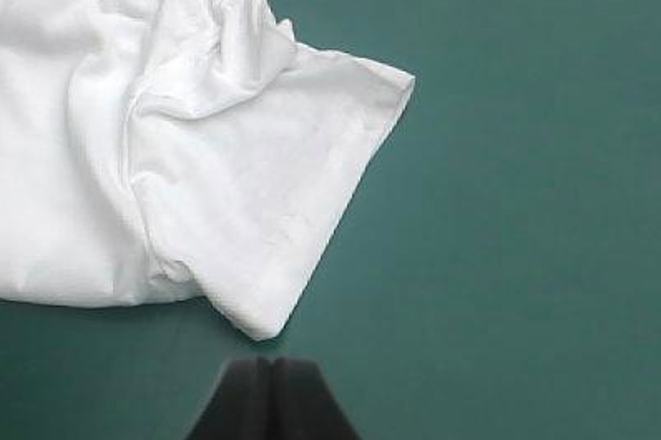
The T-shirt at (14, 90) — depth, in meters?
Looks like 0.478 meters.
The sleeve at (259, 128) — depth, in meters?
Looks like 0.472 meters.
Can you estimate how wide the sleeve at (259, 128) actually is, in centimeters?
12.9 centimeters, roughly.
